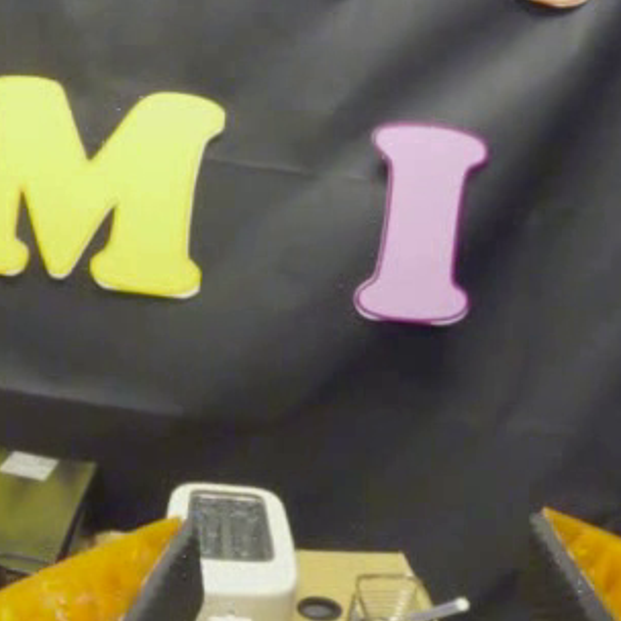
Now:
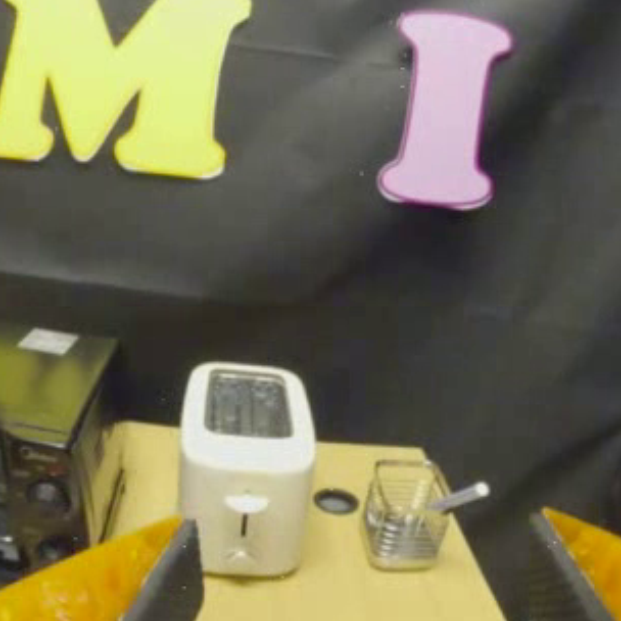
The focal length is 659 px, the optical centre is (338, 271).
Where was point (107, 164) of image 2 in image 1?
[83, 281]
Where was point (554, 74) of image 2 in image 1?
[529, 181]
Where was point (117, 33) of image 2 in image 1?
[90, 147]
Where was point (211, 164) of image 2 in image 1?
[187, 283]
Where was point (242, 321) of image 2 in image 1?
[220, 440]
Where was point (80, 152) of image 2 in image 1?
[56, 268]
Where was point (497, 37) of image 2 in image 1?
[471, 148]
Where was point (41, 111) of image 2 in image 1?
[16, 225]
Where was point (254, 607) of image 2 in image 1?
out of view
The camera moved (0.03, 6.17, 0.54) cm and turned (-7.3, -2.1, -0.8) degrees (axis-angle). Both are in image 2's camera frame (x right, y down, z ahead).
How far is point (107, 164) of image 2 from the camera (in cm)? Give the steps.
Same point in image 1: (83, 281)
Lens distortion: too large to triangulate
Estimated depth: about 80.2 cm
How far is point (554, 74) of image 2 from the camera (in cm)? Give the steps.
Same point in image 1: (529, 181)
Lens distortion: too large to triangulate
Estimated depth: about 85.2 cm
